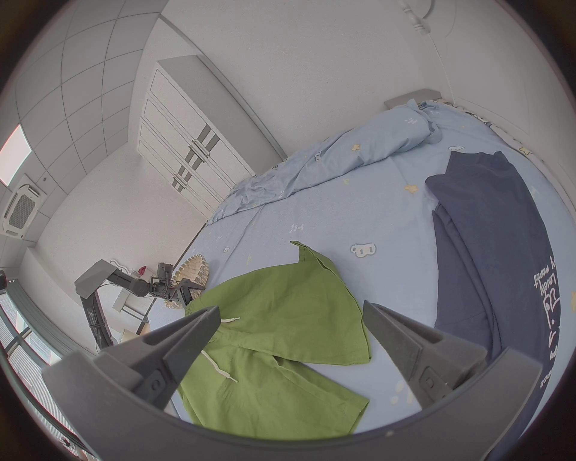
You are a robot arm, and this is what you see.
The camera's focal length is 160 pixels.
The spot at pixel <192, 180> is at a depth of 69.6 in.
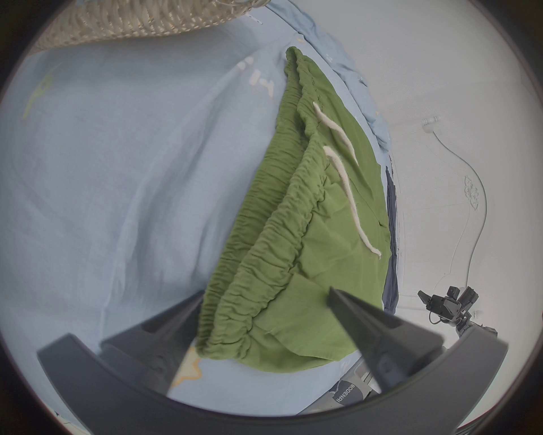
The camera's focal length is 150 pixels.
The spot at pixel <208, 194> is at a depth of 3.2 in.
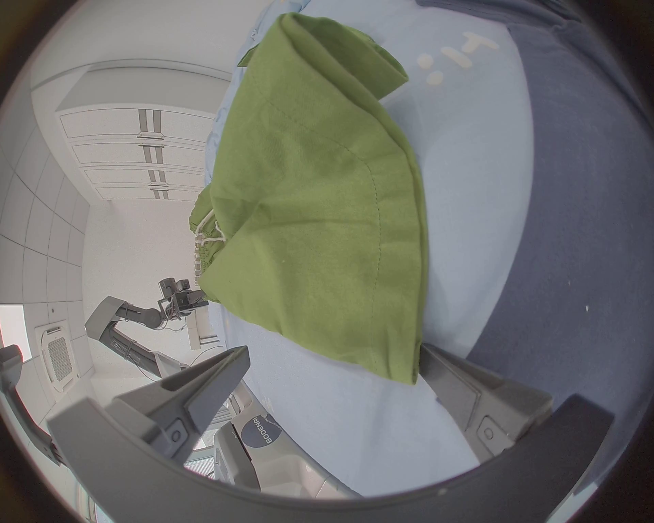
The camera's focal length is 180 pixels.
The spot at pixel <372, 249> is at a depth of 3.6 in.
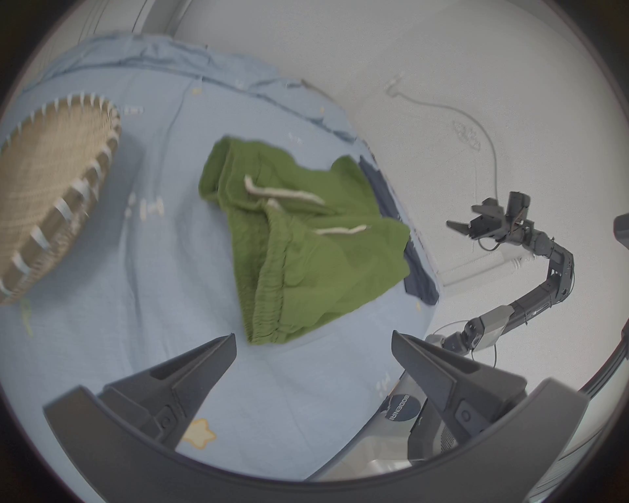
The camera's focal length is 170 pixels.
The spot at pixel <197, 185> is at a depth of 7.9 in.
